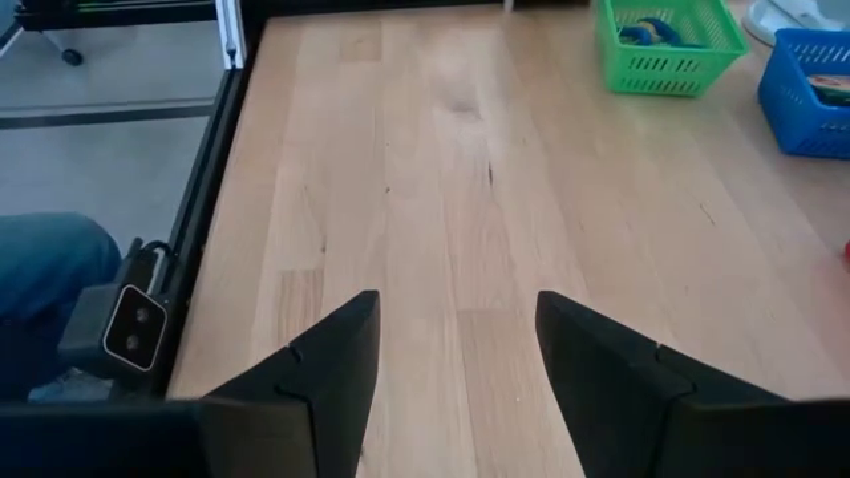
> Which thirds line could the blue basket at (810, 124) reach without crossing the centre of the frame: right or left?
right
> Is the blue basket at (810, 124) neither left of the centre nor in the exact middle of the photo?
yes
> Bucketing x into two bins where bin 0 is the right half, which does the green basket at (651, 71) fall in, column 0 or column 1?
column 0
